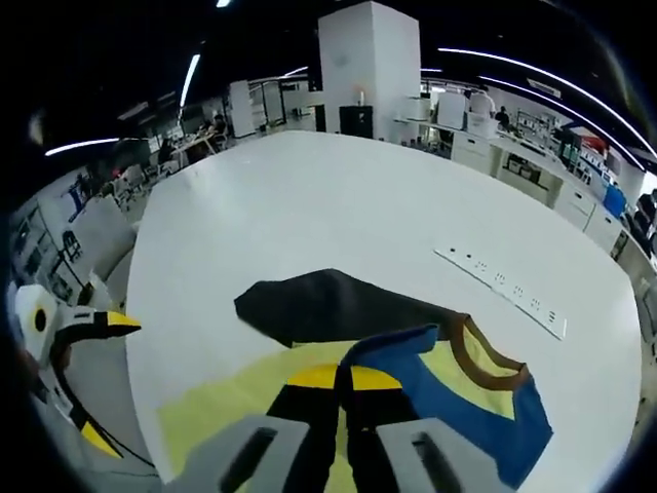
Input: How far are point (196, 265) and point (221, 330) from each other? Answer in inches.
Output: around 7.1in
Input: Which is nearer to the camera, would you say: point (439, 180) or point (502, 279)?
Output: point (502, 279)
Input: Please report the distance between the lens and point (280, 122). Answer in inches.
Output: around 194.7in
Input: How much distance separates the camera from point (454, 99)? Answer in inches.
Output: around 55.8in
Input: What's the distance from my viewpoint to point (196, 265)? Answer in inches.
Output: around 14.5in
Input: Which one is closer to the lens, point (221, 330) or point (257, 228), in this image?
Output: point (221, 330)
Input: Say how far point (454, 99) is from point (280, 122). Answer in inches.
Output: around 198.3in
